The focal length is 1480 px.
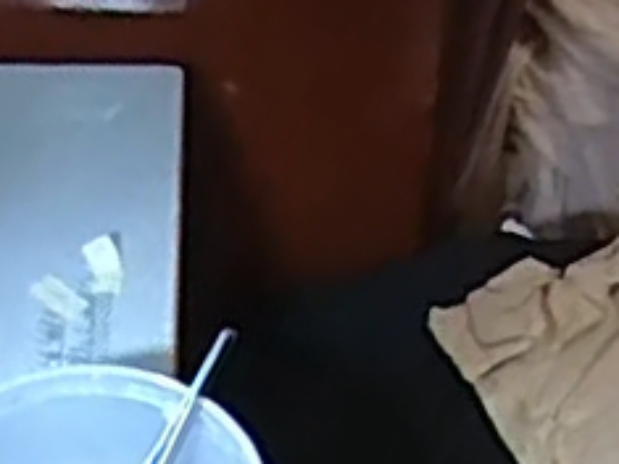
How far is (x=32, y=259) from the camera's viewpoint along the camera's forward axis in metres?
0.59

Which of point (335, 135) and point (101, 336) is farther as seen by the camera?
point (335, 135)

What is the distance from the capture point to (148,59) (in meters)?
0.69

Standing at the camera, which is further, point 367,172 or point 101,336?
point 367,172

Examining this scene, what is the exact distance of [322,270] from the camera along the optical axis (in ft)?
2.41

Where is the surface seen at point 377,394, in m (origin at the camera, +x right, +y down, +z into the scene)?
(0.034, 0.080, 0.727)

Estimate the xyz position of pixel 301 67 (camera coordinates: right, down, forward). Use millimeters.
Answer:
(-4, -76, 695)

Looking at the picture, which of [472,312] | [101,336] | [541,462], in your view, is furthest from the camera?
[472,312]

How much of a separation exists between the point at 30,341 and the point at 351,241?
214mm

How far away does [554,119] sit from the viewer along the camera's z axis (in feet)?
3.29

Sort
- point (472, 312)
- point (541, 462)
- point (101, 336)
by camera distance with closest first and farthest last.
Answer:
point (101, 336)
point (541, 462)
point (472, 312)

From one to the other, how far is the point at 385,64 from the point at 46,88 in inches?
6.14

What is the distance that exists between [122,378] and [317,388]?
0.25 metres

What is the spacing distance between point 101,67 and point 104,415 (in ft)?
0.76

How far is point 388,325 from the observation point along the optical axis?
733 millimetres

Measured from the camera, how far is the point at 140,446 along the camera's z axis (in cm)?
49.2

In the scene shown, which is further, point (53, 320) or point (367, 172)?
point (367, 172)

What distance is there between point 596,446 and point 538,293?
8.5 centimetres

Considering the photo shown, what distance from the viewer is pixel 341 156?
719 millimetres

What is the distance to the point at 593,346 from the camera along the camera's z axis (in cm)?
66.8

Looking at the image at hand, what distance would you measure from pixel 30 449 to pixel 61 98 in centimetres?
20.5

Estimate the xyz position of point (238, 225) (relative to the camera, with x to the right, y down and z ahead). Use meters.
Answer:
(-0.034, -0.003, 0.720)
